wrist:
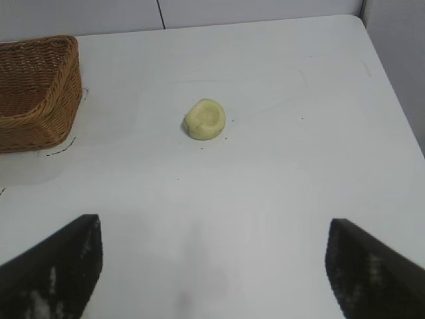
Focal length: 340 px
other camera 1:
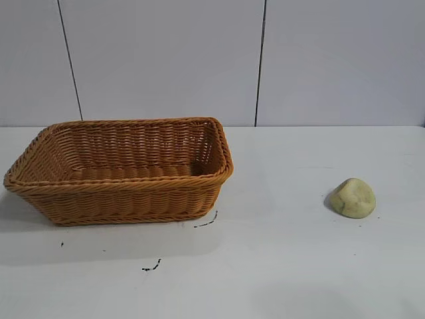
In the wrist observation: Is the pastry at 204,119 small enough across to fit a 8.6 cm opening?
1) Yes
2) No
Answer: 1) Yes
